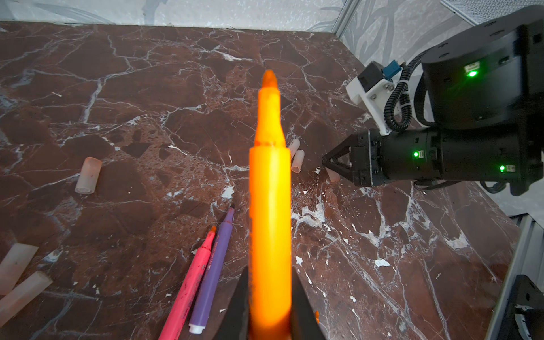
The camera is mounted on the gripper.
distance from camera to the purple pen seen at (214, 265) - 204 mm.
depth reading for the loose pen cap seen at (88, 175) - 208 mm.
the orange pen seen at (270, 206) distance from viewpoint - 63 mm.
the spot at (324, 127) compared to the spot at (420, 322), nearer - The spot at (420, 322).
sensor-to-pink pen seen at (191, 282) distance - 90 mm.
dist the marble tabletop seen at (147, 88) to the spot at (324, 127) - 322 mm.
the spot at (320, 160) distance from lens - 343 mm.
